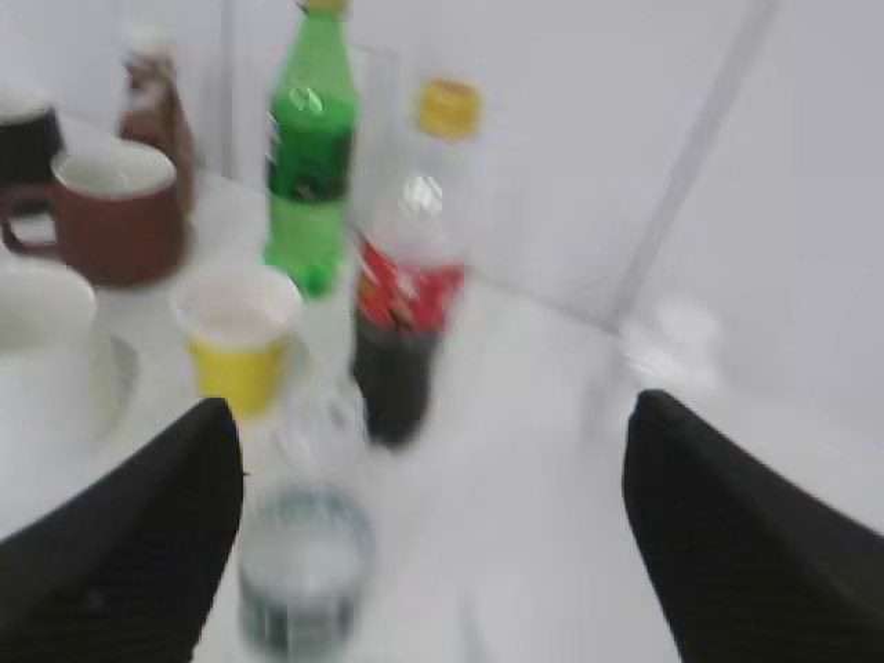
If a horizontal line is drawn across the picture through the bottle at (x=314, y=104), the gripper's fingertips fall below it.
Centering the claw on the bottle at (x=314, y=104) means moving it 7 cm to the left and 1 cm up.
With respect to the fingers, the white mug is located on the left.
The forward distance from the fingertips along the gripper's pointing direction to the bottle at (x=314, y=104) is 36 cm.
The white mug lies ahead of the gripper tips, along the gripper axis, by 21 cm.
